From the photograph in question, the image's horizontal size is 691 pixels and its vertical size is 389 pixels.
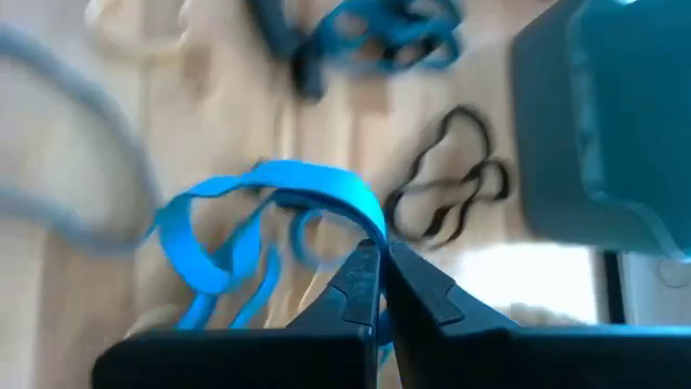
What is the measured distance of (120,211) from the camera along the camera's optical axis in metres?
0.192

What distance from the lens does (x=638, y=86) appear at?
407 millimetres

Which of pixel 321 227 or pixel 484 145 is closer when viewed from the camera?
pixel 321 227

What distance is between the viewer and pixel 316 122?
0.260 metres

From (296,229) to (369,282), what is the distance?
0.170 metres

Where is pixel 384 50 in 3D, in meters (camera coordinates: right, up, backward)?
(0.028, 0.121, -0.291)

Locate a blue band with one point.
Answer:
[283, 187]

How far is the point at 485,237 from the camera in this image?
0.335 m

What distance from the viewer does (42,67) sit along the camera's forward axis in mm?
182

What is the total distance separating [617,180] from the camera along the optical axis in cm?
42.0

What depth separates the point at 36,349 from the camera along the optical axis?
0.554ft

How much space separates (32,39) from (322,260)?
8.09 inches

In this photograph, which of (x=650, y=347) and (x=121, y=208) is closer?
(x=650, y=347)

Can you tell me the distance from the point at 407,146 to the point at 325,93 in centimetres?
8.4

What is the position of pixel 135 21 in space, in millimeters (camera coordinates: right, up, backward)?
(-129, 104, -207)

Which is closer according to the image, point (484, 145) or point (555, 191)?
point (555, 191)

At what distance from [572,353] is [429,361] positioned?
0.106ft

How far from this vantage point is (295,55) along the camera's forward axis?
24.3cm
